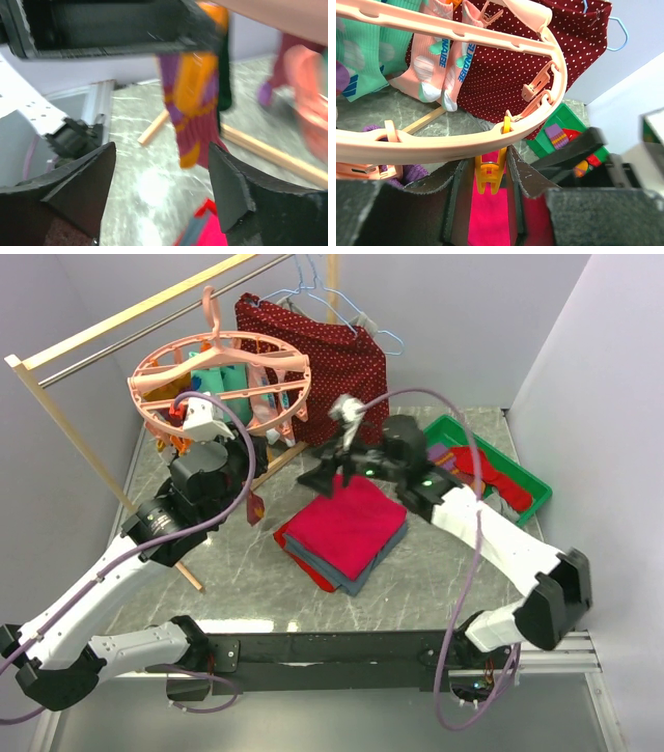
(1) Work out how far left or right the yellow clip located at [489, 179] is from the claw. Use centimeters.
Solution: 0.1 to the left
